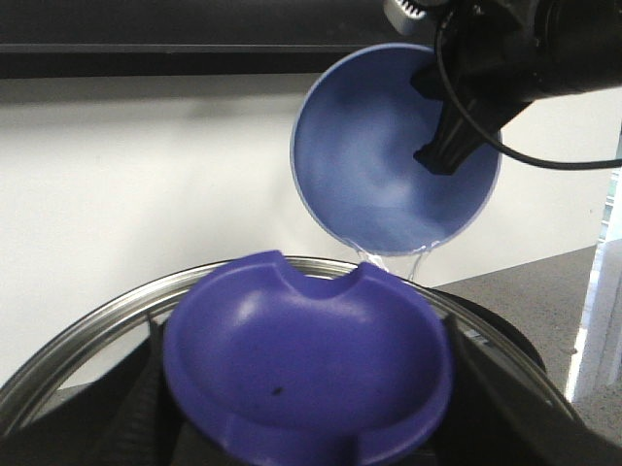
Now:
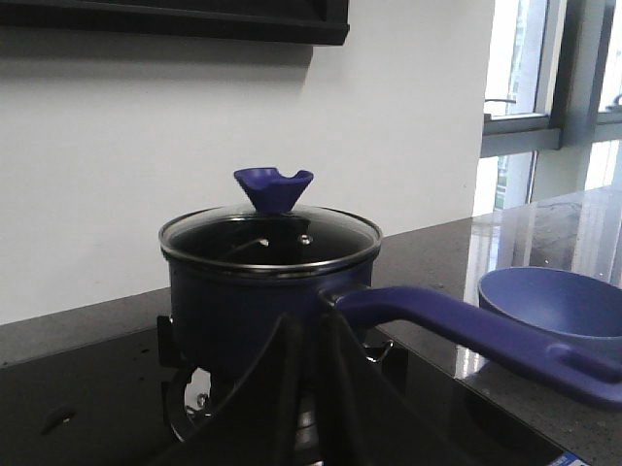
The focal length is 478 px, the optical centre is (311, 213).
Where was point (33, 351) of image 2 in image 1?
hidden
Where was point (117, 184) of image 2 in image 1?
[215, 231]
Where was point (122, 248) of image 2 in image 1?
hidden
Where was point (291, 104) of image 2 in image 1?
hidden
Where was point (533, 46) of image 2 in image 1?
out of view
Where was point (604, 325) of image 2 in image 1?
out of view
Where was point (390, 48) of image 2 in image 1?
hidden
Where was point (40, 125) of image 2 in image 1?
[140, 175]
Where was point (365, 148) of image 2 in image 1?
hidden
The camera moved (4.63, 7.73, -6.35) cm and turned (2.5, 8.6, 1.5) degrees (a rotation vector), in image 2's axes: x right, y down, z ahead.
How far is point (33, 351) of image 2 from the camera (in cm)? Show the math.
Match in image 1: hidden, so can't triangulate
Estimated depth ≈ 47.1 cm
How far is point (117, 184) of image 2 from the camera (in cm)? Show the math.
Match in image 1: (215, 231)
Lens distortion: small
With the camera's turn undone = (215, 231) rotated by (-2.5, -8.6, -1.5) degrees = (138, 257)
Disparity in y = 257 − 184 = 73 px
Pixels from centre = 257 − 213 = 44 px
Depth = (focal length × move down − pixels from centre × move ahead) ÷ disparity = (478 × 7.73 − 44 × (-6.35)) ÷ 73 = (3694.94 − (-279.4)) ÷ 73 = 3974.34 ÷ 73 = 54.4 cm
